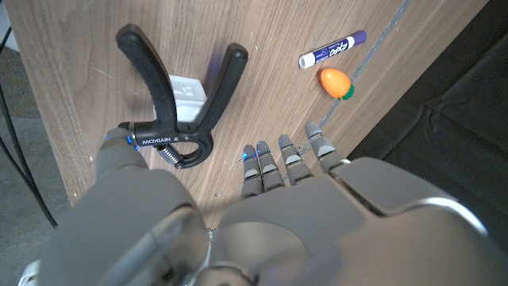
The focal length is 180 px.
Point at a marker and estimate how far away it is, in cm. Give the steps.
Location: (332, 48)
Edge pixels: (298, 64), (367, 34)
Apparent span = sqrt((367 - 298)^2 + (64 - 34)^2) = 75 px
Actual span ≈ 12.1 cm
Distance from the camera = focal length * actual span / apparent span = 180 * 12.1 / 75 = 29.0 cm
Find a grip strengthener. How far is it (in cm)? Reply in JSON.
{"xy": [162, 86], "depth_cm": 14.9}
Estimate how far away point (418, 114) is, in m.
0.471
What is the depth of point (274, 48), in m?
0.252
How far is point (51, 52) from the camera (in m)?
0.164
